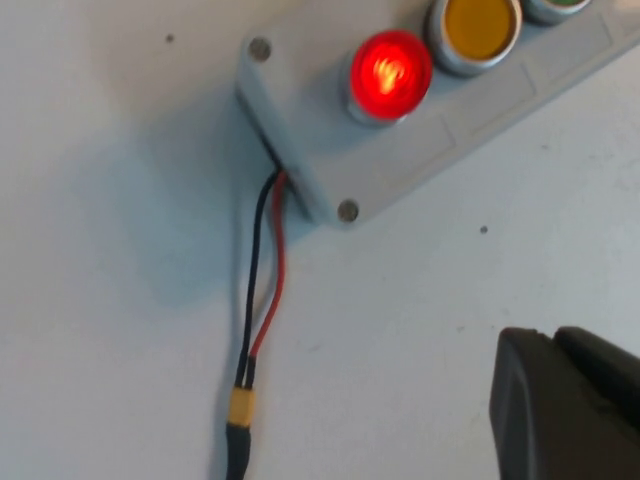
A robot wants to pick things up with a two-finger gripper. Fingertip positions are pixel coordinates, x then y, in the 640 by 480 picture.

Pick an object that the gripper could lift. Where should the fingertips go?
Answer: [[331, 19], [422, 145]]

